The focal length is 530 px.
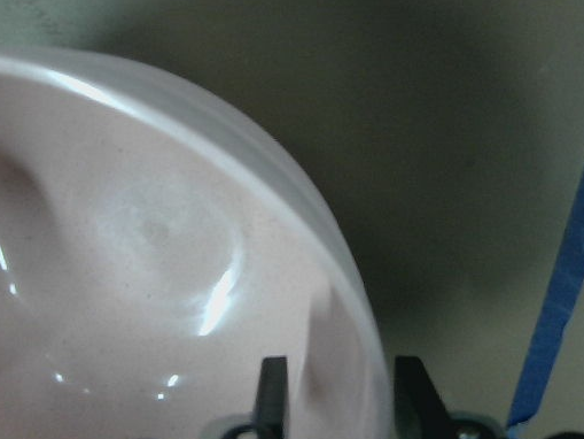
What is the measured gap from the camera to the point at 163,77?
125mm

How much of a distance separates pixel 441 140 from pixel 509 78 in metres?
0.02

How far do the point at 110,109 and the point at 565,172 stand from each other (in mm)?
132

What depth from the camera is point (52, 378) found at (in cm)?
17.9

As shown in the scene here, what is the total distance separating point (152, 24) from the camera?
0.14 m

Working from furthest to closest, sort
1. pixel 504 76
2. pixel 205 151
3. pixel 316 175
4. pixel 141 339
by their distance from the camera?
pixel 141 339, pixel 316 175, pixel 504 76, pixel 205 151

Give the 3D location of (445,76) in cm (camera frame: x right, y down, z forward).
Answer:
(4.1, -3.8, 14.0)

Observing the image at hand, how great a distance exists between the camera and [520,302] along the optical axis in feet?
0.56

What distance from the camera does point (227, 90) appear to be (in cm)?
15.1

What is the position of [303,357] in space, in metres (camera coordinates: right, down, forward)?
(0.004, 0.042, 0.165)

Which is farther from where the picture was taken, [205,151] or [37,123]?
[37,123]

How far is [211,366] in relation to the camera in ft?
0.59

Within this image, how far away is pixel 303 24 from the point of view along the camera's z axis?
0.455ft

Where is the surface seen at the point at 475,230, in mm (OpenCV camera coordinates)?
(56, 3, 161)

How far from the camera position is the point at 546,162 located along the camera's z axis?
0.483ft

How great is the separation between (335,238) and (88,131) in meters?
0.09

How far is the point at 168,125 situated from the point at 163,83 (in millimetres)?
35

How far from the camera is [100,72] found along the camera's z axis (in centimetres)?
9.9

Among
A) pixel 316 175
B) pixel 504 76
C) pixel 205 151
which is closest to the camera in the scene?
pixel 205 151

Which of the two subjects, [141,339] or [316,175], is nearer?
[316,175]

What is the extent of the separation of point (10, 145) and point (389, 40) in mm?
115

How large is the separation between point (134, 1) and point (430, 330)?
138 mm
